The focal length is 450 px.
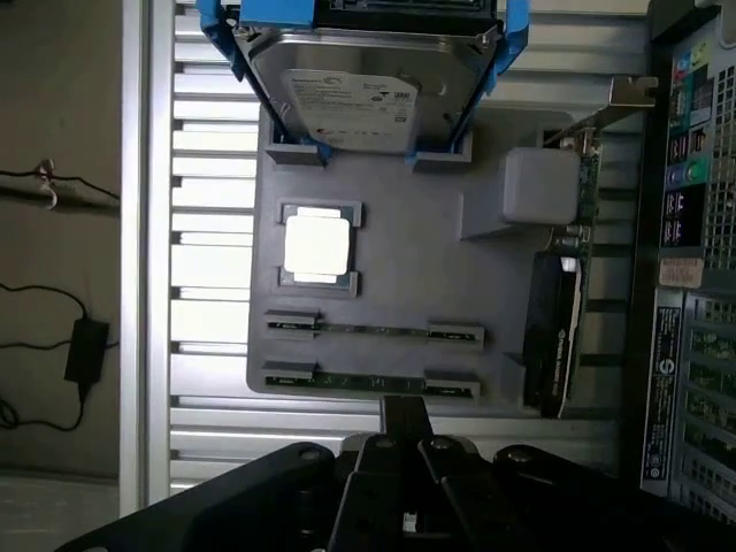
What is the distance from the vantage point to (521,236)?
1.015 ft

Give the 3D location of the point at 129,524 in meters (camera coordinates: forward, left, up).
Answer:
(0.076, 0.040, -0.041)

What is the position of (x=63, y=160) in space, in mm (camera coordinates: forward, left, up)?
(1171, 793, 316)

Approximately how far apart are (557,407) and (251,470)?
200mm

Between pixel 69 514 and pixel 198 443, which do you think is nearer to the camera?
pixel 198 443

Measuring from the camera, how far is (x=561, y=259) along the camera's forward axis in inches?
9.66

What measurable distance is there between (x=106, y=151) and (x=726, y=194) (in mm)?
1300

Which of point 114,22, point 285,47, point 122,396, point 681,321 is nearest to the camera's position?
point 285,47

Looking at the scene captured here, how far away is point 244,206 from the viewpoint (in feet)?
1.055

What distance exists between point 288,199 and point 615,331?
0.246 m

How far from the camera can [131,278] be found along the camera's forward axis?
12.72 inches

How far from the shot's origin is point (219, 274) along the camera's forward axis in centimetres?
32.4

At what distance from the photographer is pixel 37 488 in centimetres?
104.1

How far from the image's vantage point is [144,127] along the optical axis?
323 mm

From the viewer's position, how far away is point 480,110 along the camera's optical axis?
0.308 metres

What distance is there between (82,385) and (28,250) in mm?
382

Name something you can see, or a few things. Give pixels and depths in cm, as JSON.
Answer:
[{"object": "worktop", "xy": [206, 345], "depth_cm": 32.8}, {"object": "ram", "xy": [370, 384], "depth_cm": 31.7}]

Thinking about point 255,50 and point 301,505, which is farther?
point 255,50
